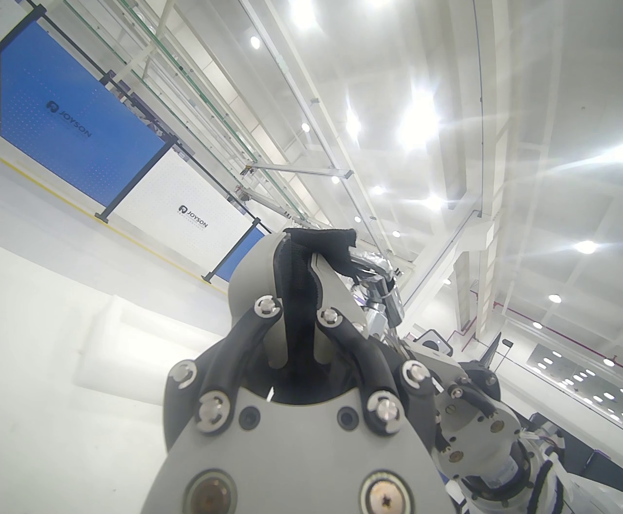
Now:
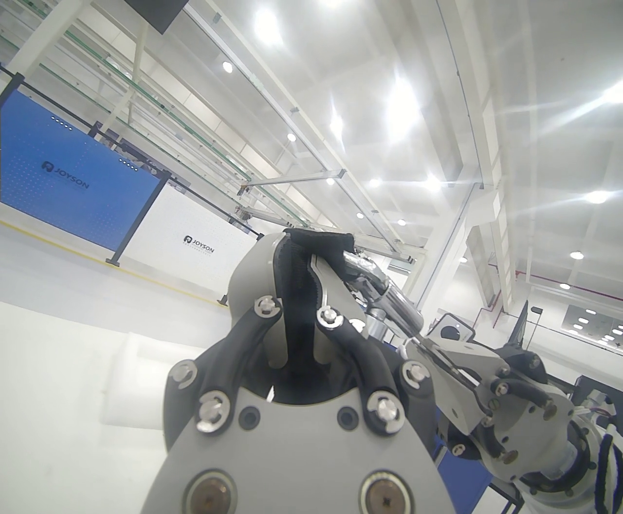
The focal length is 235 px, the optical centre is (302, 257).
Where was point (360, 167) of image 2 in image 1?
[367, 172]
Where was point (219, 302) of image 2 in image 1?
[203, 278]
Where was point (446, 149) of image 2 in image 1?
[453, 171]
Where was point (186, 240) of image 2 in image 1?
[180, 210]
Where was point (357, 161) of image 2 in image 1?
[366, 165]
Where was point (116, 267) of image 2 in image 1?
[104, 224]
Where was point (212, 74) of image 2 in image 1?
[238, 46]
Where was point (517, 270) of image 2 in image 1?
[495, 301]
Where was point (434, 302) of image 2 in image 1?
[412, 316]
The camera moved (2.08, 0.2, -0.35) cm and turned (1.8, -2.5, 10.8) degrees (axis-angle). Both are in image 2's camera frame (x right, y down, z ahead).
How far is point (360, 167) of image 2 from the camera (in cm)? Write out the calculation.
Same point in image 1: (367, 172)
Lens distortion: small
Without the rotation = (367, 172) rotated by (-1.8, 2.5, -10.8) degrees = (361, 168)
Shift in x = 361 − 360 = 1 px, too small to triangulate
Depth by eye ≈ 517.0 cm
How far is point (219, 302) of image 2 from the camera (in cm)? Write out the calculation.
Same point in image 1: (203, 278)
Lens distortion: small
Without the rotation = (203, 278) rotated by (-1.8, 2.5, -10.8) degrees = (221, 302)
Shift in x = 221 − 219 = 2 px, too small to triangulate
Depth by eye ≈ 337.2 cm
